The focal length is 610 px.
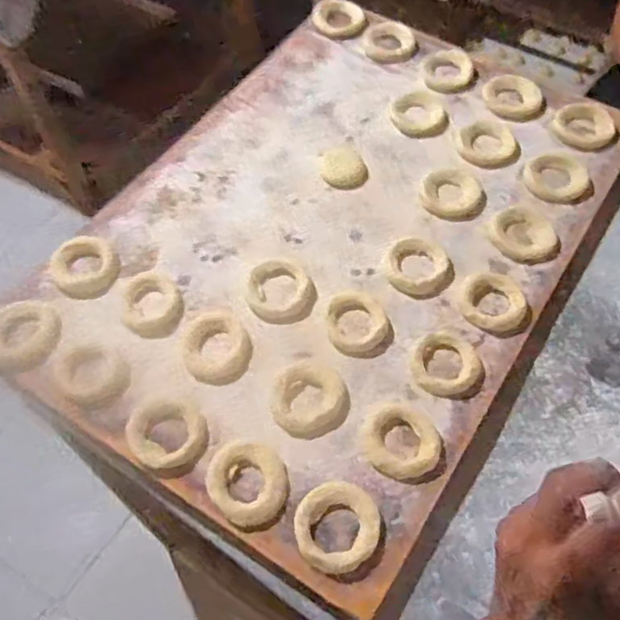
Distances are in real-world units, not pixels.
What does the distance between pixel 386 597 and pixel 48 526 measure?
1.321 metres

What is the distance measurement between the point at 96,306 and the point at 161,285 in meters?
0.062

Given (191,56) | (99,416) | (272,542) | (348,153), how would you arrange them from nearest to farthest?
1. (272,542)
2. (99,416)
3. (348,153)
4. (191,56)

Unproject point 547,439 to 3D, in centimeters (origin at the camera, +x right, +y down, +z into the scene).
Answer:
(20.7, 11.3, 52.5)

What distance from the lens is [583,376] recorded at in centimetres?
55.7

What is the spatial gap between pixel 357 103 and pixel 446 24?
134.1 centimetres

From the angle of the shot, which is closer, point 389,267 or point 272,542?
point 272,542

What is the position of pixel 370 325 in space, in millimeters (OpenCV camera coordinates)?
(56, 14, 556)

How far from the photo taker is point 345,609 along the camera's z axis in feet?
1.441

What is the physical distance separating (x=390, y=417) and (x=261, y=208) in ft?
0.863

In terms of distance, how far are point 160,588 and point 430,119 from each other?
111.5cm

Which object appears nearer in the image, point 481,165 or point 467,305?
point 467,305

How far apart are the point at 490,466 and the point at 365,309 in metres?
0.176

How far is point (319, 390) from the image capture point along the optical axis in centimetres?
52.7

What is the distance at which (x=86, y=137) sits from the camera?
1.886 meters

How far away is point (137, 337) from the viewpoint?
0.563m

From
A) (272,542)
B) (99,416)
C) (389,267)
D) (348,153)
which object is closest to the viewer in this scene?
(272,542)

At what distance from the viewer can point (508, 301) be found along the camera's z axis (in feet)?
1.873

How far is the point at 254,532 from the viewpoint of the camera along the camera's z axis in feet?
1.542

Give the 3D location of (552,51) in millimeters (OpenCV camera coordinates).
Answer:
(782, -834, 1932)

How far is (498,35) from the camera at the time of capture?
195.4 cm

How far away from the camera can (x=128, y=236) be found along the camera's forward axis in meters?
0.620

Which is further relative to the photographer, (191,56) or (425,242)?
(191,56)
